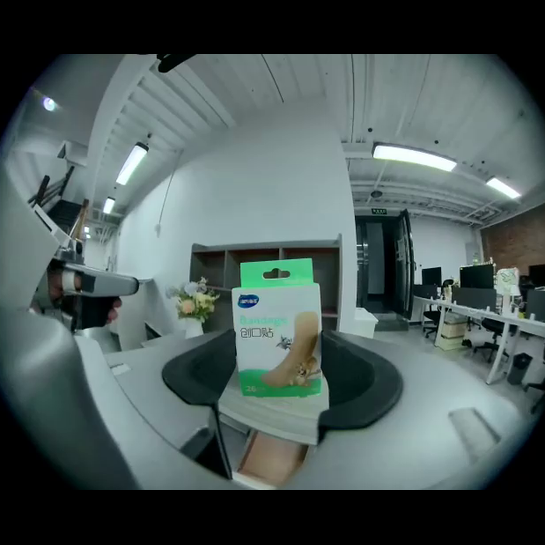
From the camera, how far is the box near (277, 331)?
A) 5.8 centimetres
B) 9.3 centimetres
B
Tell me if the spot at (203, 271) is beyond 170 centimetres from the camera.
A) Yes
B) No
B
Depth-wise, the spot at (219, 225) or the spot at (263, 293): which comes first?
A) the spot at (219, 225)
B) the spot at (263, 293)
B
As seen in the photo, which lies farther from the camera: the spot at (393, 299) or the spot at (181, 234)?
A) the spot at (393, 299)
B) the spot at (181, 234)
A
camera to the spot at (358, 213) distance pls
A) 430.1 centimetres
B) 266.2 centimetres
B
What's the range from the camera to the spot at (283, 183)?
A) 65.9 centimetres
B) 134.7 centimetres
A
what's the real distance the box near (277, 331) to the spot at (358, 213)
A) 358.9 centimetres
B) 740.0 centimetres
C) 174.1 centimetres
A
